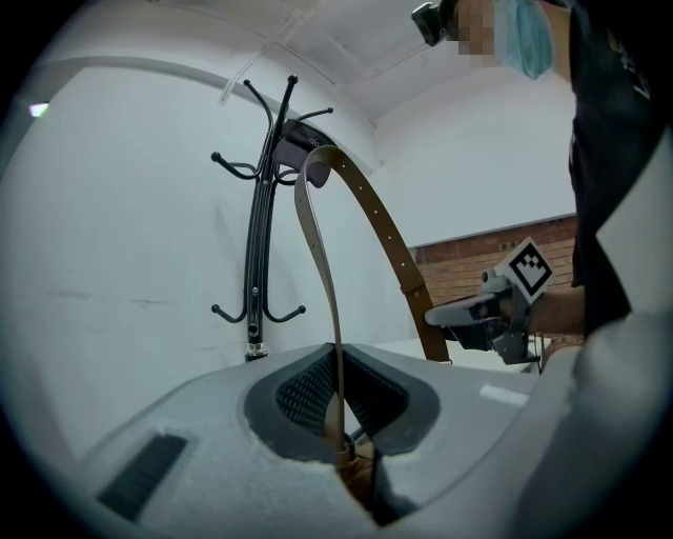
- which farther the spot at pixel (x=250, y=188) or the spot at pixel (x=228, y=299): spot at pixel (x=250, y=188)
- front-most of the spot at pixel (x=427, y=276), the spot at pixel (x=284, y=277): spot at pixel (x=284, y=277)
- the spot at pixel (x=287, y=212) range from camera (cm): 72.0
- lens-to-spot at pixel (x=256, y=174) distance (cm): 33.1
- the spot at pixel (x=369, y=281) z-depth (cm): 111.0
